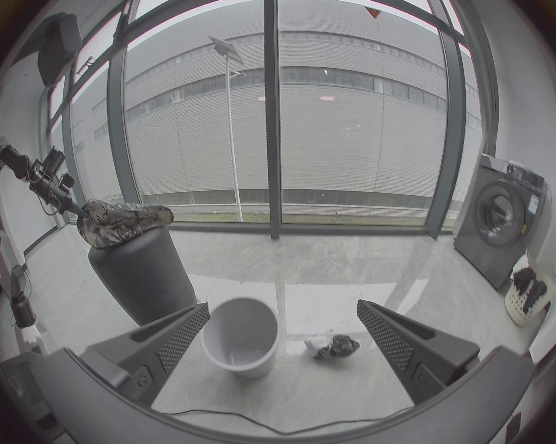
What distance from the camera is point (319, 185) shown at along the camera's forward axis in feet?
1.08

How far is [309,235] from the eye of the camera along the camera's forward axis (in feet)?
1.11

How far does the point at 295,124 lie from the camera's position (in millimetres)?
280

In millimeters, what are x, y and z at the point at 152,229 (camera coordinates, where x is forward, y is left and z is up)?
(123, 117, -6)

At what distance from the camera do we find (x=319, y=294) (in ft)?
0.68

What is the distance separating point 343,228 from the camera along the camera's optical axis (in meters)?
0.34

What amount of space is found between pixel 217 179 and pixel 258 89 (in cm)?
21.2

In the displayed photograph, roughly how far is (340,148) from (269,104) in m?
0.16

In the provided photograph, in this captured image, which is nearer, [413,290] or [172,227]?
[413,290]

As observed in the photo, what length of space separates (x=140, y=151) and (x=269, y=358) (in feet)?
1.95

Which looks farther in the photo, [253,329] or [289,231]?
[289,231]

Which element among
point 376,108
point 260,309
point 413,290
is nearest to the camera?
point 260,309

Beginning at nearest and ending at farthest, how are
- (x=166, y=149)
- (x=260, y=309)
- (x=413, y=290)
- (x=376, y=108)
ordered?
(x=260, y=309) < (x=413, y=290) < (x=376, y=108) < (x=166, y=149)

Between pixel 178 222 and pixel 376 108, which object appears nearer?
pixel 376 108

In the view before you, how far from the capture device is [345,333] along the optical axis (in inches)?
6.04

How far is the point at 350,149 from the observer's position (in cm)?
28.9

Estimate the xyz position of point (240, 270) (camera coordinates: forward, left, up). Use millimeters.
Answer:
(254, 63, -82)

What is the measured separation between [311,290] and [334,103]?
340 millimetres

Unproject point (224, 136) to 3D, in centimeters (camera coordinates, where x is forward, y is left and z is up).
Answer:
(29.8, 11.4, 18.1)

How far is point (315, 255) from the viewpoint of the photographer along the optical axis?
0.28 meters

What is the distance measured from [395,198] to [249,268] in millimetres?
360

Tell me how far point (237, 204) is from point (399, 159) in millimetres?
387

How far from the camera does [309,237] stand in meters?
0.33
